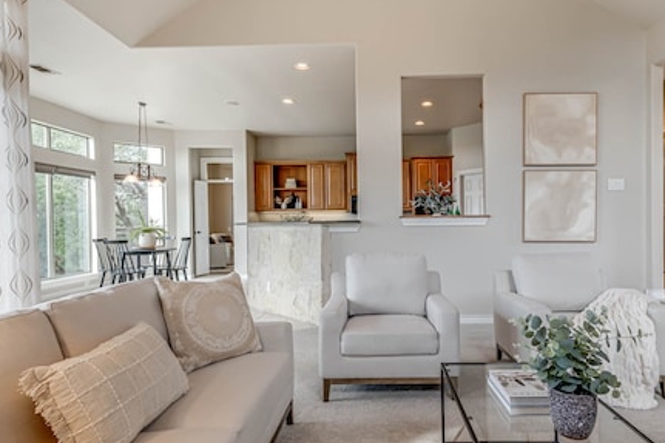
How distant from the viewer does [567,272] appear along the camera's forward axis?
9.43 ft

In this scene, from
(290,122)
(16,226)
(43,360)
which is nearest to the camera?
(43,360)

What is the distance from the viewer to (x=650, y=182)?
12.8ft

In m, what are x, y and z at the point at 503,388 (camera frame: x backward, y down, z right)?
(-1.64, 0.68, 0.70)

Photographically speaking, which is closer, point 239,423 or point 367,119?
point 239,423

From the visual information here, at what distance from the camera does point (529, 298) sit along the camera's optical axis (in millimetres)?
2781

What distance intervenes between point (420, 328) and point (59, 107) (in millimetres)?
6648

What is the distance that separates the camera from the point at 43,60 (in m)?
4.90

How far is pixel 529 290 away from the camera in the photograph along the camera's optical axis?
2863 millimetres

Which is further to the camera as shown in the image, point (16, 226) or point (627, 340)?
point (16, 226)

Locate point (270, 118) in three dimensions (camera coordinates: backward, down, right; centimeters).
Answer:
(-717, -172, -98)

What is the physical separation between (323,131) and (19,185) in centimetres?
577

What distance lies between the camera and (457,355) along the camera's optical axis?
2.39 metres

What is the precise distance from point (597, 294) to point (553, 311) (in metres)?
0.36

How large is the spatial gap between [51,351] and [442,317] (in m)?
1.84

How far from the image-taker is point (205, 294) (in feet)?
7.04

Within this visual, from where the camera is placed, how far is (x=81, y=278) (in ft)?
23.1

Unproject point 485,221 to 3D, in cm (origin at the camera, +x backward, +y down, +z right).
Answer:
(-414, 0, 157)

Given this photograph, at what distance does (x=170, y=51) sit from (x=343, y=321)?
348 cm

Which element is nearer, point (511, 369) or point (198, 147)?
point (511, 369)

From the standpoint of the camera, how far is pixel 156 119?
24.5ft

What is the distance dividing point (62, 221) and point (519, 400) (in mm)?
7106

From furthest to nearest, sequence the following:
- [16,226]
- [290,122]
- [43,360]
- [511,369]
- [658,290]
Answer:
[290,122] → [658,290] → [16,226] → [511,369] → [43,360]
